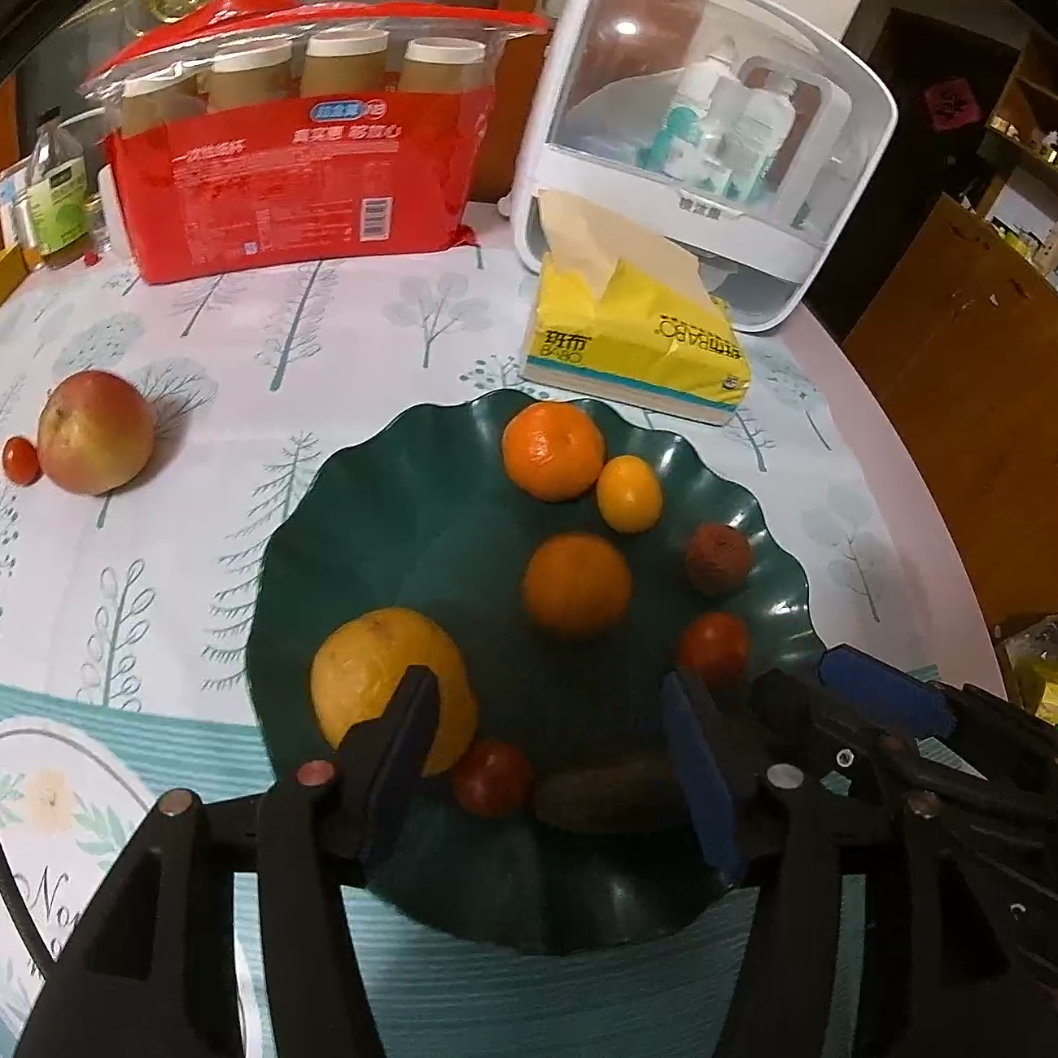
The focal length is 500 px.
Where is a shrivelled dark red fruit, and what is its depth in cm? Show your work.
Location: (716, 556)
Edge pixels: (700, 592), (733, 527)
Size in the image = √((733 - 700)² + (592 - 527)²) = 73 px
Actual size ≈ 3.4 cm
Depth = focal length × actual size / size in the image = 500 × 3.4 / 73 = 23.3 cm
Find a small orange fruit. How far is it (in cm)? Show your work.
Location: (553, 449)
Edge pixels: (516, 415), (588, 486)
Size in the image = √((588 - 516)² + (486 - 415)²) = 101 px
Actual size ≈ 4.6 cm
Depth = focal length × actual size / size in the image = 500 × 4.6 / 101 = 22.8 cm
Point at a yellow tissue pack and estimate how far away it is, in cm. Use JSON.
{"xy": [626, 325], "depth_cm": 25.5}
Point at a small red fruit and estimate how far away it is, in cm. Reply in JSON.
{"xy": [495, 776], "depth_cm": 15.0}
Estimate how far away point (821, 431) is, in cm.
34.4
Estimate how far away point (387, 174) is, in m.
0.269
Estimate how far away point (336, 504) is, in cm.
19.4
